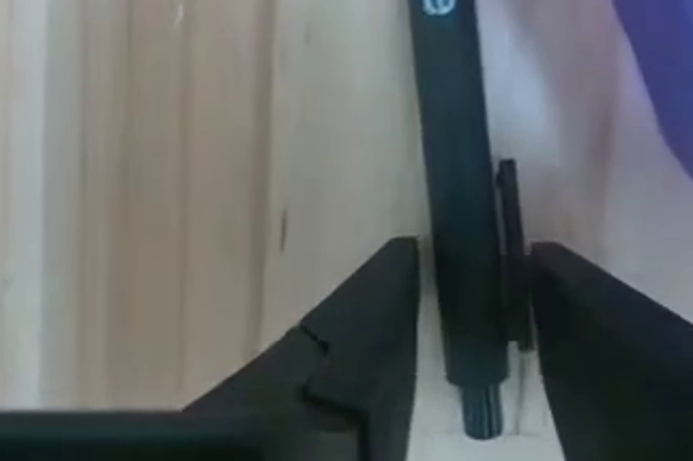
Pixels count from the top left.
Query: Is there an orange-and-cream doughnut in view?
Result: no
Query: Point to a black pen, then give the depth in meters.
Result: (440, 37), 0.090 m
